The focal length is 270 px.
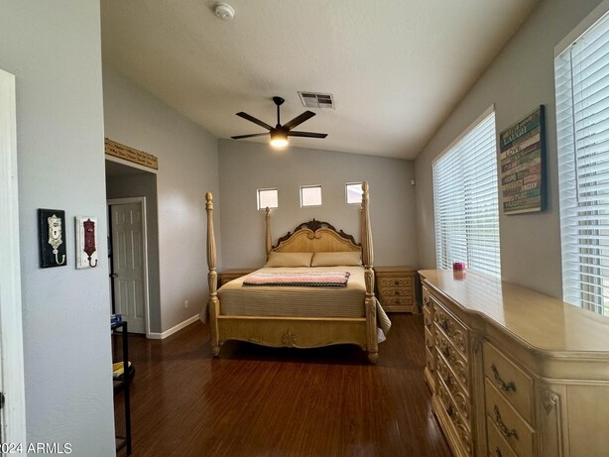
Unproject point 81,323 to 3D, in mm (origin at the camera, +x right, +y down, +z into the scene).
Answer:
(-940, 405, 1175)

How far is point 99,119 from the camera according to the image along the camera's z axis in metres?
1.32

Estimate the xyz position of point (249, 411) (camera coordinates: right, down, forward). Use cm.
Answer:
(-42, 142, 212)

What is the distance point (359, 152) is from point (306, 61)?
109 inches

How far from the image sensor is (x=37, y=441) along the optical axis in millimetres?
994

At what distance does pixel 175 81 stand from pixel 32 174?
8.92 ft

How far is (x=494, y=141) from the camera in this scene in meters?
2.08

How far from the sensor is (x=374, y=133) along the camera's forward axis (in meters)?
3.80

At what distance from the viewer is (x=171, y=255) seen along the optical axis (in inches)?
157

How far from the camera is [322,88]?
275 centimetres

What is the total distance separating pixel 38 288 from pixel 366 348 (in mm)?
2617

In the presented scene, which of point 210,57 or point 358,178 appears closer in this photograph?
point 210,57

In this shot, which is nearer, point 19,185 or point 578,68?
point 19,185

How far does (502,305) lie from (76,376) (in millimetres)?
1909

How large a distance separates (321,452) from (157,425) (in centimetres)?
122

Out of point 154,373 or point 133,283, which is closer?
point 154,373

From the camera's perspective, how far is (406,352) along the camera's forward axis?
3012mm

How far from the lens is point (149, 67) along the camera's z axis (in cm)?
300

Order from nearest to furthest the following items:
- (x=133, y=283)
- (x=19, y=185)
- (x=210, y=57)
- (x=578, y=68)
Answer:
(x=19, y=185), (x=578, y=68), (x=210, y=57), (x=133, y=283)

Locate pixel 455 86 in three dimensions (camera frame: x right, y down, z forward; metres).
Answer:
(1.32, -1.23, 2.39)

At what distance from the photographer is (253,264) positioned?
5339 mm

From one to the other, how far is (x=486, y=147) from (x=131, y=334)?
4.78 meters

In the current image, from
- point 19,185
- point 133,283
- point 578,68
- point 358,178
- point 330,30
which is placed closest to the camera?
point 19,185
